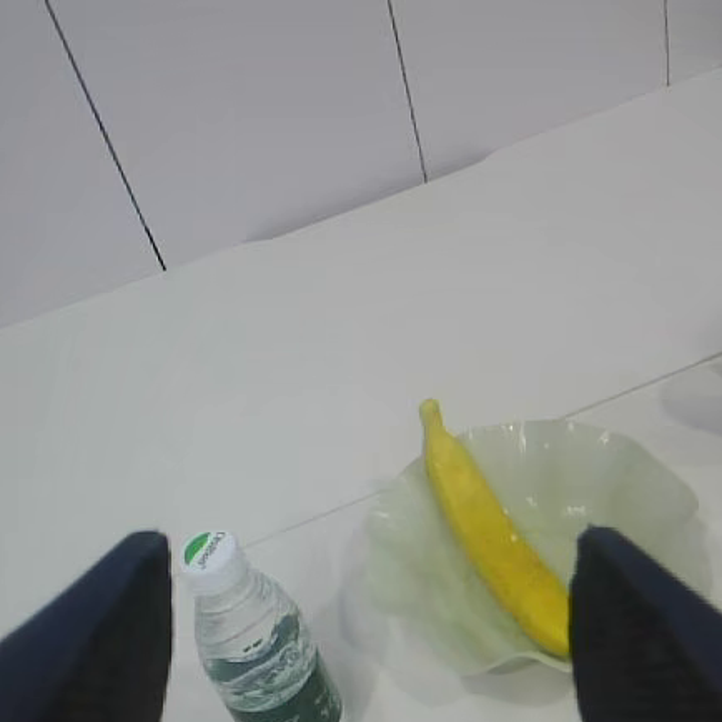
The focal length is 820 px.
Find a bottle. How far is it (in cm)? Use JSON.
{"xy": [262, 661], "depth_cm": 42.6}
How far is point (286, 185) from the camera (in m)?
1.12
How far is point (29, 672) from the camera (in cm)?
8.2
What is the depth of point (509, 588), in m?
0.52
